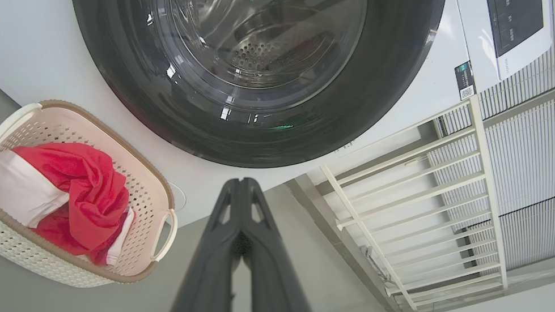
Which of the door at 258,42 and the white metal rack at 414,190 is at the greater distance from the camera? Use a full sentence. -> Measured from the camera, the farther of the door at 258,42 and the white metal rack at 414,190 is the white metal rack.
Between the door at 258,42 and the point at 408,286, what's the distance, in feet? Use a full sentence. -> A straight line from the door at 258,42 to the point at 408,286 would be 9.5 ft long.
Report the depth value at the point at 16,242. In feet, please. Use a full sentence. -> From where the picture was taken, the point at 16,242 is about 1.0 ft away.
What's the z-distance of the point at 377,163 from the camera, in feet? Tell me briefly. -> The depth at the point at 377,163 is 6.4 ft.
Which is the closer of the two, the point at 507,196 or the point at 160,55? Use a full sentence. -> Checking the point at 507,196 against the point at 160,55, the one with less depth is the point at 160,55.
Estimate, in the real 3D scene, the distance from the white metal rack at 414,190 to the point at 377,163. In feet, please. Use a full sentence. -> The estimated distance from the point at 377,163 to the white metal rack at 414,190 is 1.1 ft.
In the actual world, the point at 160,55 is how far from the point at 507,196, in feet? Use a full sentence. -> The 3D distance between the point at 160,55 and the point at 507,196 comes to 8.1 ft.
